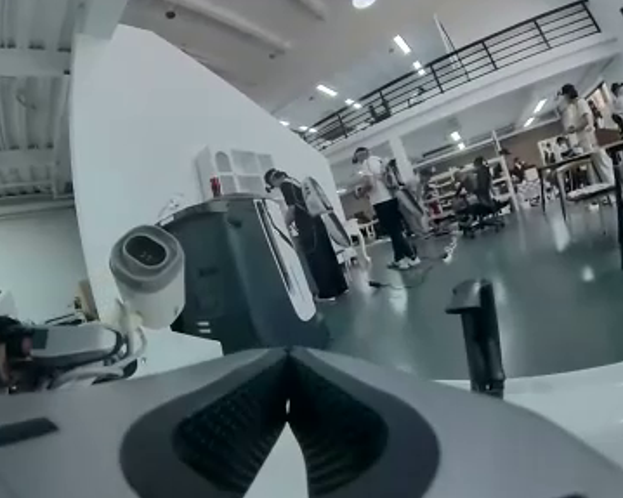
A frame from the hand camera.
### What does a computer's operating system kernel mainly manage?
Hardware resources, such as memory and processor time

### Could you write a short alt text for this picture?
A tilted wide-angle view past a gripper into a large, bright workshop where people stand and sit among equipment.

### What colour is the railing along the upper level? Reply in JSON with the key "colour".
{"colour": "black"}

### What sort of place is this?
A large indoor workshop or lab

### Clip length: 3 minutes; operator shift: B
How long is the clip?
3 minutes

### From where this photo was taken, how far away is the point at 150,273, in meters? A rough figure will do. Answer in a sentence.
The depth at the point at 150,273 is 0.21 m.

